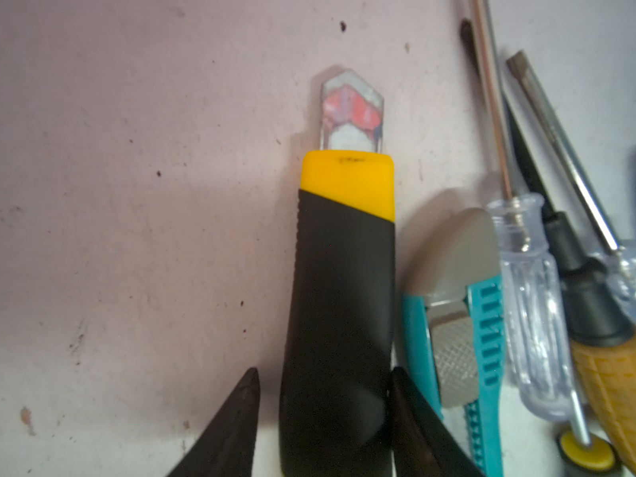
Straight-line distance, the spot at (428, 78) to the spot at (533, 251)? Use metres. 0.063 metres
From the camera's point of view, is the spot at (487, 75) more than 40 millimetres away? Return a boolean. true
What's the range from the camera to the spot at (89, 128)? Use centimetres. The depth is 8.5 centimetres.
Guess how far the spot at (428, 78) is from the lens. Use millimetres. Close to 86 millimetres.
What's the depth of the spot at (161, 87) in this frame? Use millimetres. Close to 84 millimetres.
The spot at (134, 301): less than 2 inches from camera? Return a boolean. false
